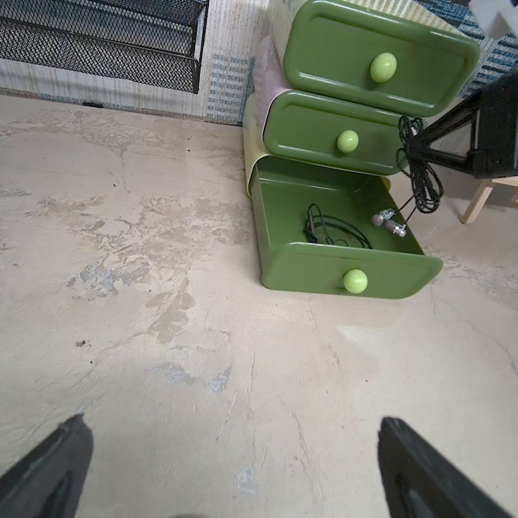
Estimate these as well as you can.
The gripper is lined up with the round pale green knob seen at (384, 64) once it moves 14.1 centimetres to the right and 11.6 centimetres up.
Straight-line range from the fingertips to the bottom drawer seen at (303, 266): 23.0 centimetres.
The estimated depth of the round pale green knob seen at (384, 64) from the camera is 28.7 centimetres.
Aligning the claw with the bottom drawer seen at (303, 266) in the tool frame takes 6.8 centimetres to the right and 5.6 centimetres down.
